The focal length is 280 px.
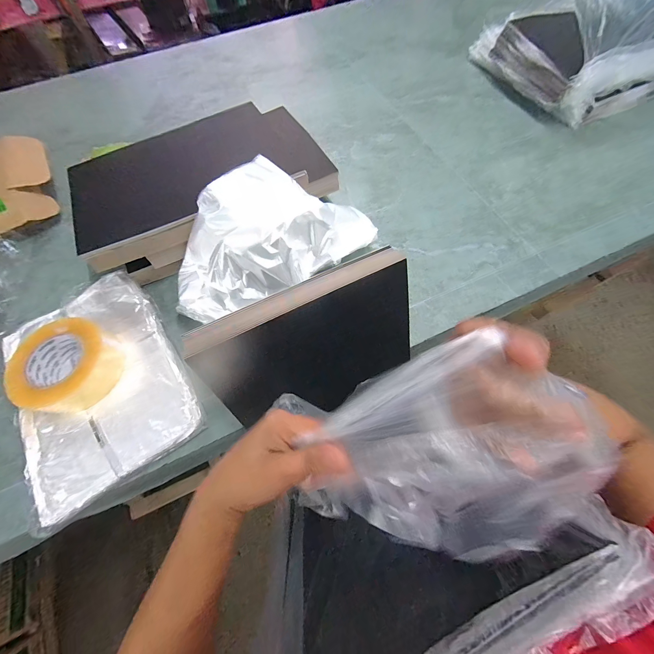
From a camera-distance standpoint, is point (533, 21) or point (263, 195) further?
point (533, 21)

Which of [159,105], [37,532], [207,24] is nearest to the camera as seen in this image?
[37,532]

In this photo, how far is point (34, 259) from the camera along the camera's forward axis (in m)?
0.557

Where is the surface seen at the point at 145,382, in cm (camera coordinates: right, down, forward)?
(-27.6, 8.5, 42.7)

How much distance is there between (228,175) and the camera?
1.336 ft

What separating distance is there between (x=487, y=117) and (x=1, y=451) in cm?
115.7

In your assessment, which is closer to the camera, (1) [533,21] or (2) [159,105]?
(1) [533,21]

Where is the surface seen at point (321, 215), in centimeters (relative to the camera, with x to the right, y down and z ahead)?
(-0.8, -17.7, 44.5)

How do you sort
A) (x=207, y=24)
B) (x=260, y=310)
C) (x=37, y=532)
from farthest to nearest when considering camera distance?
(x=207, y=24) → (x=37, y=532) → (x=260, y=310)

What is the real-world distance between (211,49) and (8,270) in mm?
943

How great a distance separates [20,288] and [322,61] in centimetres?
96.2

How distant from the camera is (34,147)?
63.6cm

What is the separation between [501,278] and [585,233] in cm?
19.9

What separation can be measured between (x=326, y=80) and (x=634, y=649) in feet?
3.620

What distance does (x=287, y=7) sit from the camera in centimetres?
157.9

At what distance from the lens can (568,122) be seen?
64.8 cm

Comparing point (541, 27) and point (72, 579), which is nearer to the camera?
point (541, 27)

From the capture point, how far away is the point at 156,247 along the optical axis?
0.476 metres

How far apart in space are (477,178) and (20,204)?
0.949 metres

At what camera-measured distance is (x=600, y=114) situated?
67.7 cm

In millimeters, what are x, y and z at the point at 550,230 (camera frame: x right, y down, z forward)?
(423, -184, 534)

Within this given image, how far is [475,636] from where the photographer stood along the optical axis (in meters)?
0.179

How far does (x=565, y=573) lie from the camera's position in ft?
0.616
